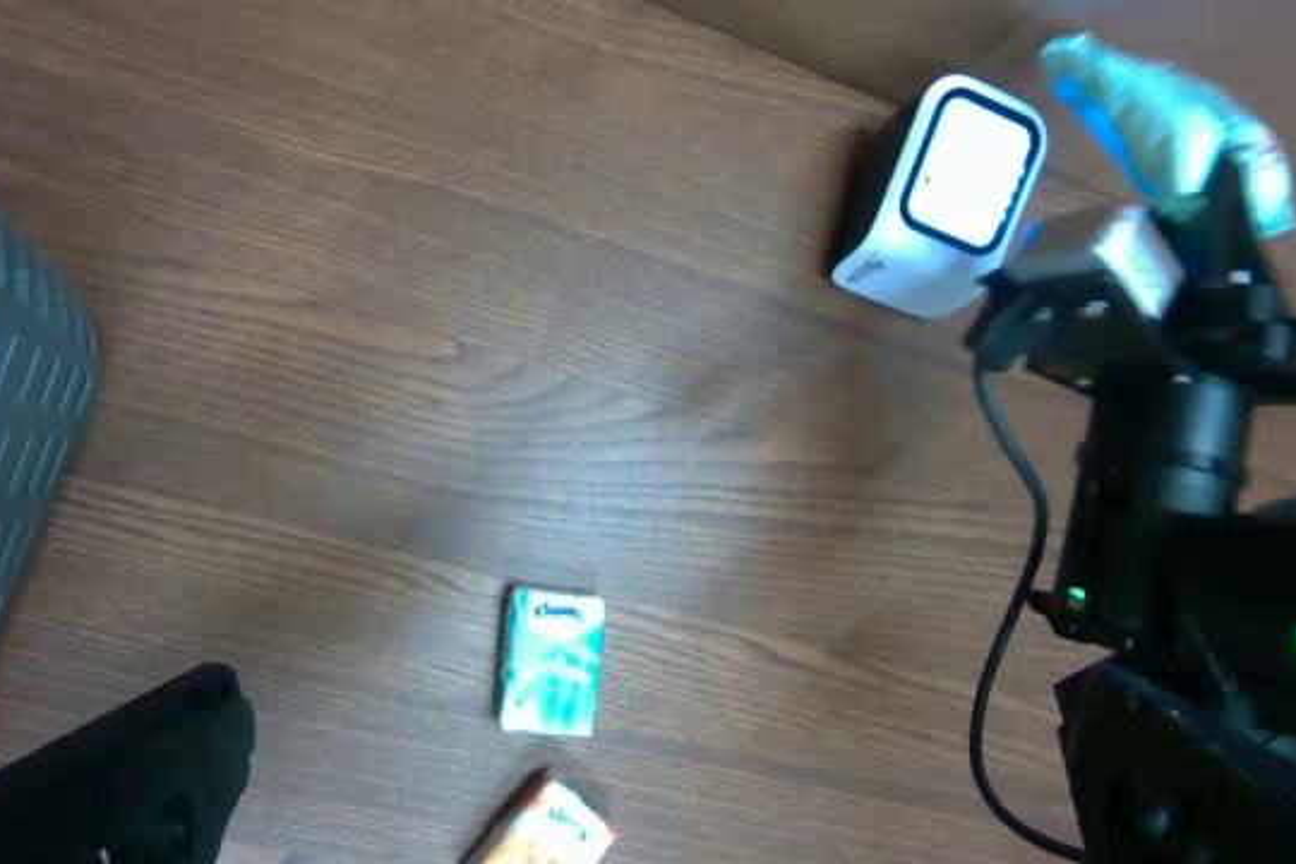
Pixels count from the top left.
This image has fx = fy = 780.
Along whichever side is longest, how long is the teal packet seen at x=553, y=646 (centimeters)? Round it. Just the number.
8
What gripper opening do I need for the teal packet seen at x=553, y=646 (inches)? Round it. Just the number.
2
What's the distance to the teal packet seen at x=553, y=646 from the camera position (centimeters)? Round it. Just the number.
42
